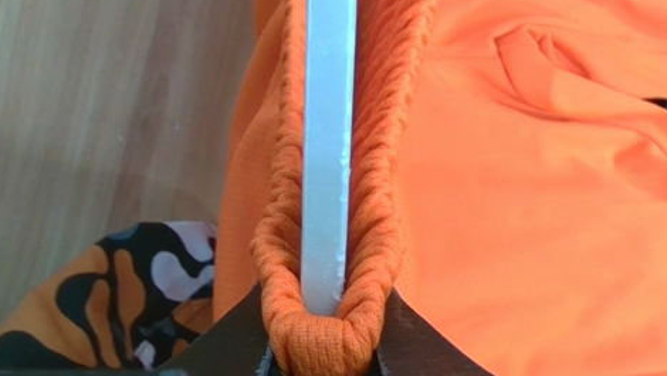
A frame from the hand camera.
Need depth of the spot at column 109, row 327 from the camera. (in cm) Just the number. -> 22.7
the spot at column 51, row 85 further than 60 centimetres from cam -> no
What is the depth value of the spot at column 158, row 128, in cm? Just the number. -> 30.8
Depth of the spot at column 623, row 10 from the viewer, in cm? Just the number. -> 36.6
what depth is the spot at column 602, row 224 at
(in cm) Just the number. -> 34.8
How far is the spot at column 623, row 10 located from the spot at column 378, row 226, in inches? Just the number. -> 13.0
